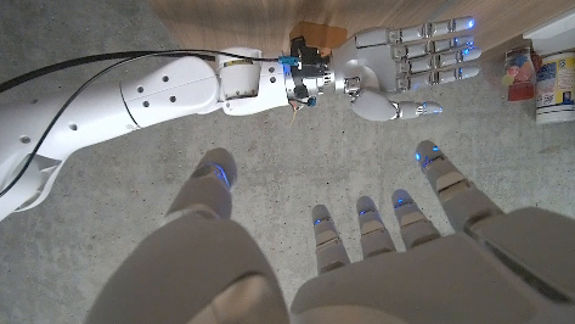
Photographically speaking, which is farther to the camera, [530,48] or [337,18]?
[530,48]

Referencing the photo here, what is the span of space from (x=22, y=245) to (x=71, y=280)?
0.16 meters

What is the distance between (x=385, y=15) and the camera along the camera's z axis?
18.92 inches

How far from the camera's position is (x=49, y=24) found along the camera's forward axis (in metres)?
0.84

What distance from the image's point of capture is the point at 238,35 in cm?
54.7

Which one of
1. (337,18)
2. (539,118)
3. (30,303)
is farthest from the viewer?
(539,118)

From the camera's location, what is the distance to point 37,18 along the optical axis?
0.84 m

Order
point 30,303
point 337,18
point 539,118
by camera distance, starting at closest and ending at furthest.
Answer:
1. point 337,18
2. point 30,303
3. point 539,118

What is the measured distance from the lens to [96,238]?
0.83m

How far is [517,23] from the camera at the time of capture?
0.53 meters

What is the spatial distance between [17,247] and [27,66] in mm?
473

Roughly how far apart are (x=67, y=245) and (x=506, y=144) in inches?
58.57

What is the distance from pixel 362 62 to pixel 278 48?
0.26 meters

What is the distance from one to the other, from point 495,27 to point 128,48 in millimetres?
944

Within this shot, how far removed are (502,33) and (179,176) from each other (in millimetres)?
891

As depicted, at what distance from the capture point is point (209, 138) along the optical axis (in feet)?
2.81

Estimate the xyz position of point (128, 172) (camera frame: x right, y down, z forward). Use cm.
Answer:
(-46.7, 3.2, 83.8)

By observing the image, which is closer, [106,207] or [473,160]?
[106,207]

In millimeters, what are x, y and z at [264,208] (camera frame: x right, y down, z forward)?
(-71, 141, 870)

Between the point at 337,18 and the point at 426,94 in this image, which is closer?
the point at 337,18

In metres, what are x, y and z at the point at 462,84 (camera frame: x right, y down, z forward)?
(0.625, -0.250, 0.934)

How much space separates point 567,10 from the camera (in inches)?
18.85

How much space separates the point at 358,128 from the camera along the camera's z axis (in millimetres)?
900
